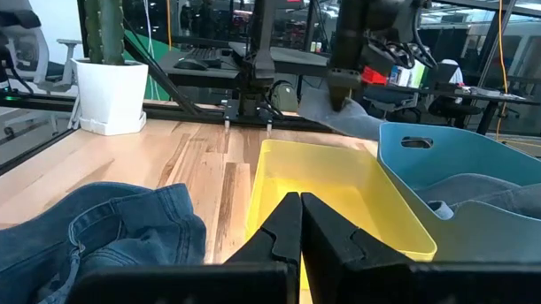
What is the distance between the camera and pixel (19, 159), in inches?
Pixel (19, 159) sits about 18.4 inches away.
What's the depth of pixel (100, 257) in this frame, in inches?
Around 10.5 inches.
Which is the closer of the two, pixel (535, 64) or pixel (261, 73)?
Closer: pixel (261, 73)
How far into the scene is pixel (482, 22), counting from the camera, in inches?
Pixel (482, 22) sits about 136.2 inches away.
